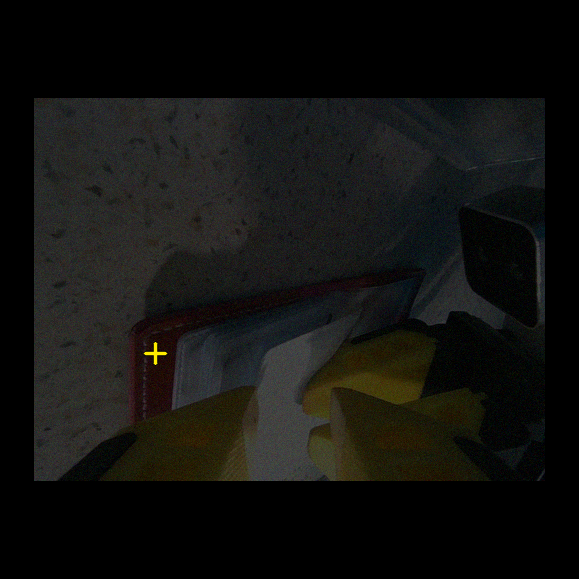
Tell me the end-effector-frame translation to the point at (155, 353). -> Left 3.7 cm, up 2.1 cm and back 0.3 cm
